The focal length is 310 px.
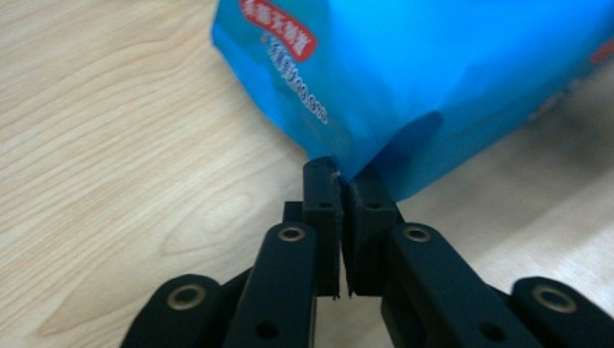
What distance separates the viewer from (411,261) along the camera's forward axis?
63mm

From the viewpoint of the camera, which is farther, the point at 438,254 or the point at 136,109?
the point at 136,109

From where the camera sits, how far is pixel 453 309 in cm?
5.1

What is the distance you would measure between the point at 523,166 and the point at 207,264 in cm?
13.2

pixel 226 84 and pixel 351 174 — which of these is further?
pixel 226 84

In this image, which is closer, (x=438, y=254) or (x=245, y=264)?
(x=438, y=254)

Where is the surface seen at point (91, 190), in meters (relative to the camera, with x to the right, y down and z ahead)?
(-0.103, 0.008, 0.150)

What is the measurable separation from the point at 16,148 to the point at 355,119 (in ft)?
0.622

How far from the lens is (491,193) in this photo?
4.77 inches

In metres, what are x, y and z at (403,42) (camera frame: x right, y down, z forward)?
(0.026, -0.034, 0.082)

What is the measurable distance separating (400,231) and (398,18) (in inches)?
2.20

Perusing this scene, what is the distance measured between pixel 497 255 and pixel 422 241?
0.204ft

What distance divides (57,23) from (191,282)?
0.238 metres

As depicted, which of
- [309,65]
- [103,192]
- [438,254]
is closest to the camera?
[438,254]

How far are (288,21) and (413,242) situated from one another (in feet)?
0.222

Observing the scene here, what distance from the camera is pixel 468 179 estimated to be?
0.125 meters

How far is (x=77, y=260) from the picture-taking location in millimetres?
136

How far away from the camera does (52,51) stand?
0.197 metres

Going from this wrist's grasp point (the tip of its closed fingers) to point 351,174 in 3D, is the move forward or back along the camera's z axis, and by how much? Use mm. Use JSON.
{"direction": "back", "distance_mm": 19}

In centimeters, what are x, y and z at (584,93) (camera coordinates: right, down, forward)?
(11.9, -3.4, 13.3)

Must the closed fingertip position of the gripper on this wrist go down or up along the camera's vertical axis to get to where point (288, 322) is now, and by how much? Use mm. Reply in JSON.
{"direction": "down", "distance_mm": 17}

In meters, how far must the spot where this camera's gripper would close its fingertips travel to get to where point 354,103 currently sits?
0.040

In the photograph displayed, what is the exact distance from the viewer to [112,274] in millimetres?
131

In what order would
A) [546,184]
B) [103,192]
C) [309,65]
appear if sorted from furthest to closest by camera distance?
1. [103,192]
2. [546,184]
3. [309,65]

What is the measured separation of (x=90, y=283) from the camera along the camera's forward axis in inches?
5.15

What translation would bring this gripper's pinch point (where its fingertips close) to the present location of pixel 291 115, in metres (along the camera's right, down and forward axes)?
(-0.016, -0.028, 0.003)

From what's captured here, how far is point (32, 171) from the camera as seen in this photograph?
0.160 meters
